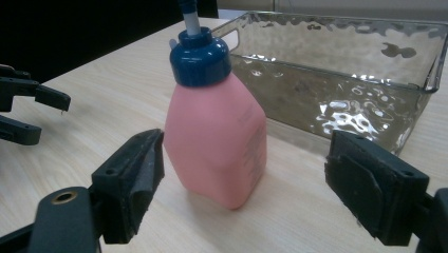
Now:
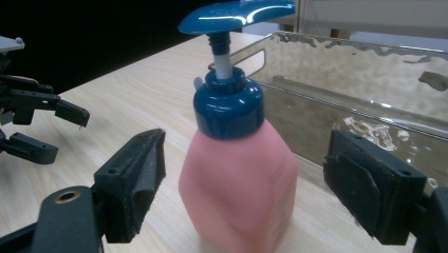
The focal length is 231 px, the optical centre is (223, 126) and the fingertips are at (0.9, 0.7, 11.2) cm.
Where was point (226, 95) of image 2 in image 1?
[197, 48]
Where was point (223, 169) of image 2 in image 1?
[199, 113]
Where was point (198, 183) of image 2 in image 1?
[179, 132]
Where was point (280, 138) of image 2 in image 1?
[246, 89]
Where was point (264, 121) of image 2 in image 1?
[230, 73]
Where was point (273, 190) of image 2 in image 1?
[242, 131]
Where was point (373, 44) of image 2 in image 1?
[333, 18]
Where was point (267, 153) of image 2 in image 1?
[235, 98]
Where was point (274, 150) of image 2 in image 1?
[241, 97]
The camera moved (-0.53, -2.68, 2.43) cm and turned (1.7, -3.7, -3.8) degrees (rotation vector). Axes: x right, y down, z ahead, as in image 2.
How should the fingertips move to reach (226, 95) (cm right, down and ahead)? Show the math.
Same point in image 1: (197, 48)
Lens distortion: small
Without the rotation = (197, 48) rotated by (-1.7, 3.7, 3.8) degrees = (217, 55)
Disparity in y = 55 - 95 = -40 px
Pixels from centre = 55 - 126 = -71 px
Depth = (focal length * move down - pixels from centre * move ahead) / disparity = (231 * (-2.68) - (-71) * 2.43) / (-40) = (-619.08 - (-172.53)) / (-40) = -446.55 / (-40) = 11.2 cm
Right of the camera = (x - centre x) * depth / focal length = (226 - 223) * 11.2 / 231 = 0.1 cm
Down from the camera = (y - centre y) * depth / focal length = (95 - 126) * 11.2 / 231 = -1.5 cm
From the fingertips = (right, down, depth) - fingertips = (0.1, -1.5, 11.2) - (0.9, 0.7, 11.2) = (-0.8, -2.2, 0.0) cm
Would closing now pinch that exact spot? no
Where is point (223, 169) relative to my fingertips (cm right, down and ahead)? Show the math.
Same point in image 1: (199, 113)
Lens distortion: small
Without the rotation = (199, 113) rotated by (-1.7, 3.7, 3.8) degrees = (215, 119)
Disparity in y = 119 - 169 = -50 px
Pixels from centre = 119 - 126 = -7 px
Depth = (focal length * move down - pixels from centre * move ahead) / disparity = (231 * (-2.68) - (-7) * 2.43) / (-50) = (-619.08 - (-17.01)) / (-50) = -602.07 / (-50) = 12.0 cm
Right of the camera = (x - centre x) * depth / focal length = (223 - 223) * 12.0 / 231 = 0.0 cm
Down from the camera = (y - centre y) * depth / focal length = (169 - 126) * 12.0 / 231 = 2.2 cm
From the fingertips = (right, down, depth) - fingertips = (0.0, 2.2, 12.0) - (0.9, 0.7, 11.2) = (-0.9, 1.5, 0.8) cm
Would closing now pinch that exact spot? maybe
